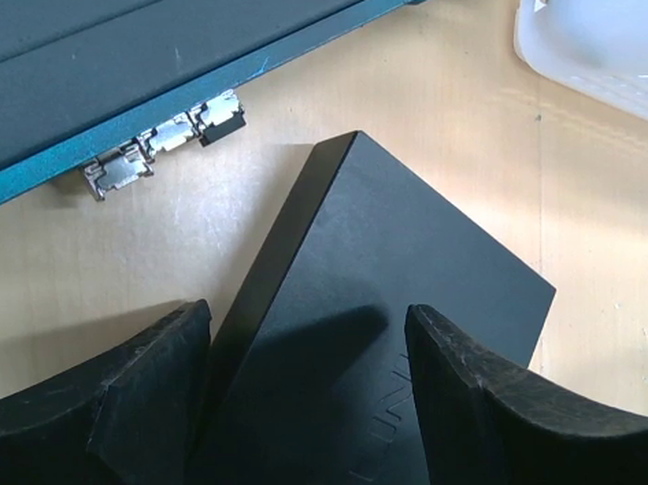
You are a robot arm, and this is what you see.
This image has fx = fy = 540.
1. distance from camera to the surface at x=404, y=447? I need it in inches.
approximately 6.1 inches
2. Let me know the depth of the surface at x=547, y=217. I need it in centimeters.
approximately 22.4 centimeters
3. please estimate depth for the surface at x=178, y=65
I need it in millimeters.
approximately 106 millimeters
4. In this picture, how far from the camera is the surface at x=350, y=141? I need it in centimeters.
approximately 14.6 centimeters
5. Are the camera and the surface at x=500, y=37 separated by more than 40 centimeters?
no
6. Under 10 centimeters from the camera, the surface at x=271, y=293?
no
